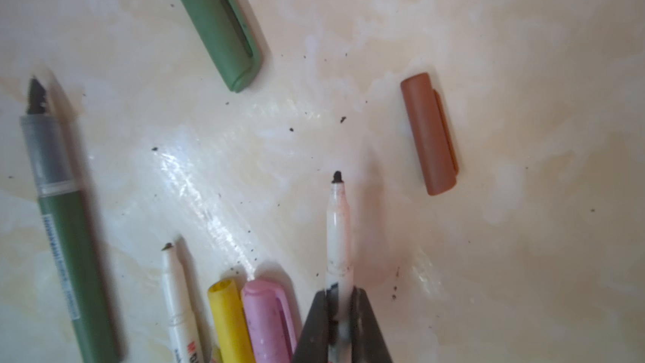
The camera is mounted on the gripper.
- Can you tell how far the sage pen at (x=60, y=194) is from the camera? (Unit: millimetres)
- Measured from the camera, the sage pen at (x=60, y=194) is 103 millimetres away.
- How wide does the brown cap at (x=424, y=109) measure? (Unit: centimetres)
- Side to side, the width of the brown cap at (x=424, y=109) is about 1.3 centimetres.
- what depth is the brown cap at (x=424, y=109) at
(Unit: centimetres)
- The z-distance from the camera to the brown cap at (x=424, y=109) is 9.4 centimetres.
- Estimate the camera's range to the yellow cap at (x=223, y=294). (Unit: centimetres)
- Seen from the camera, the yellow cap at (x=223, y=294) lies at a depth of 10.4 centimetres.
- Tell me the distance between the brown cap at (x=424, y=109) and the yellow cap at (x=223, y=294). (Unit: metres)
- As the crow flies, the brown cap at (x=424, y=109) to the yellow cap at (x=223, y=294) is 0.106 metres.
